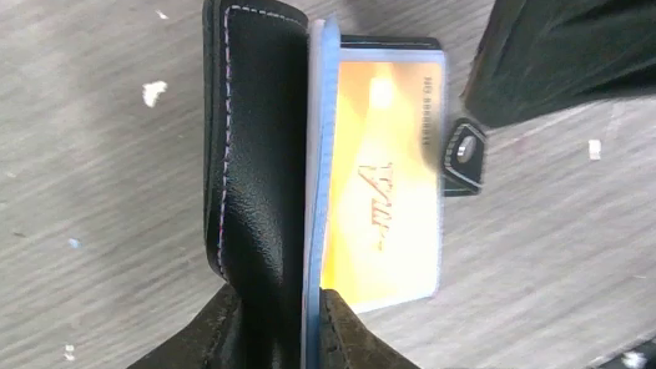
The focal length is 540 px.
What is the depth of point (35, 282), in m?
0.205
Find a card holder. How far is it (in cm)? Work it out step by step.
Pixel: (255, 28)
Edge pixels: (203, 208), (303, 208)
Apparent size = 303 - 203 = 100 px
True size ≈ 2.4 cm
Distance from the camera = focal length * true size / apparent size = 540 * 2.4 / 100 = 13.0 cm
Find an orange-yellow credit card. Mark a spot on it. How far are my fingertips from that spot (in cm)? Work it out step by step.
Where the fingertips would meet: pixel (277, 301), depth ≈ 14.9 cm
Orange-yellow credit card: pixel (384, 196), depth ≈ 19.9 cm
Ahead = object depth - fingertip depth = 19.9 - 14.9 = 5.0 cm
Right of the fingertips ≈ 3.9 cm
Down from the fingertips ≈ -3.3 cm
Total distance = sqrt(ahead^2 + right^2 + down^2) = sqrt(5.0^2 + 3.9^2 + (-3.3)^2) = 7.1 cm
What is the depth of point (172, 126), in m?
0.202
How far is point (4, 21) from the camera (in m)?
0.186
